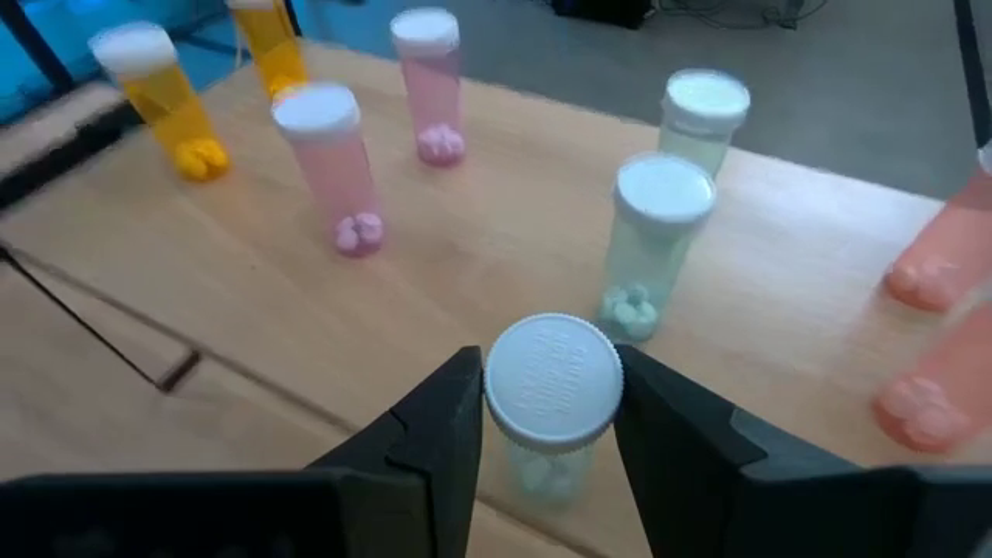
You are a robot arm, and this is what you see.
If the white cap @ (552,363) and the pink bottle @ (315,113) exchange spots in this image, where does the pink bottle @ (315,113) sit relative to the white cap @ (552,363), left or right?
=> right
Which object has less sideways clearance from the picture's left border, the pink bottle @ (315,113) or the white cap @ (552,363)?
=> the pink bottle
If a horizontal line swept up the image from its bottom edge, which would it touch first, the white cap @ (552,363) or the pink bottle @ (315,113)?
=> the white cap
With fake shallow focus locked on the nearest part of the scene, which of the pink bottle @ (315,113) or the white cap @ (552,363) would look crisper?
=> the white cap
